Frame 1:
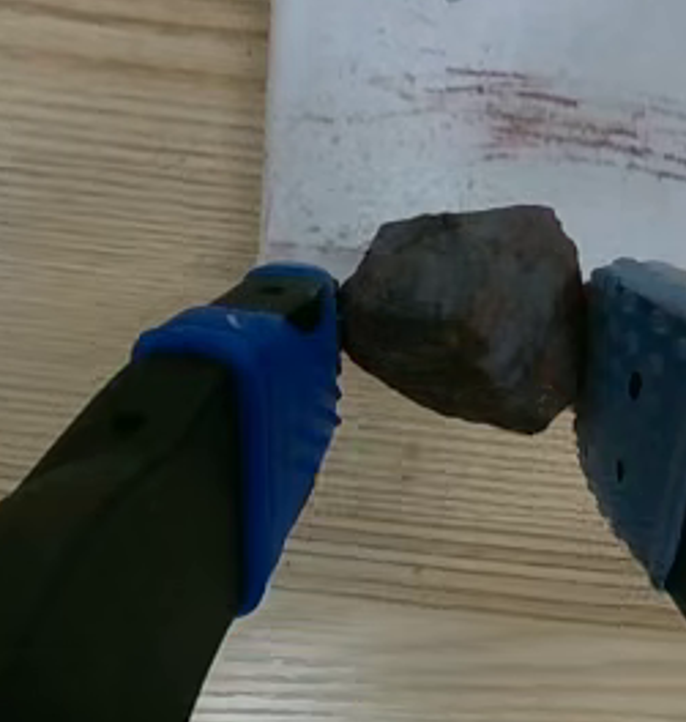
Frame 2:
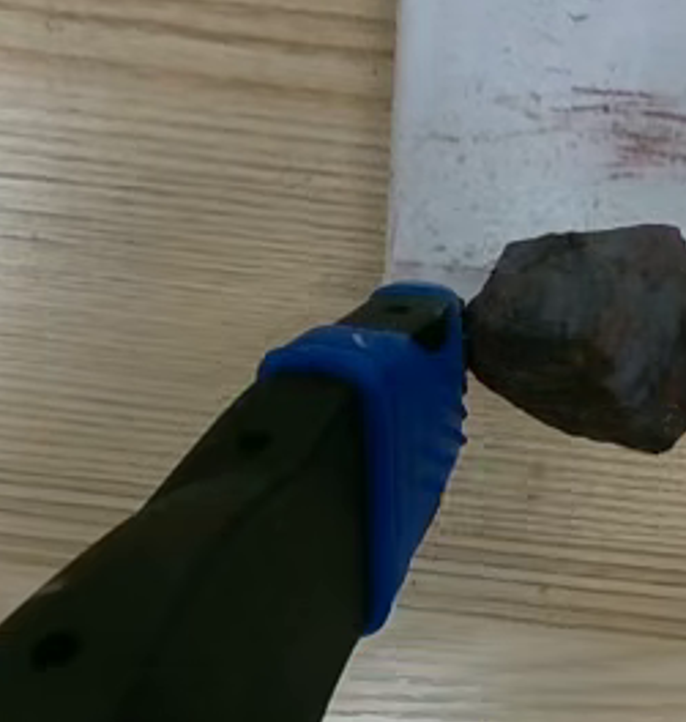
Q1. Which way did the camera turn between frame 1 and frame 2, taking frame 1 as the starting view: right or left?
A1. left

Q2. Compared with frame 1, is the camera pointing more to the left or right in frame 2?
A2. left

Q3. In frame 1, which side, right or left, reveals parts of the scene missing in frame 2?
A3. right

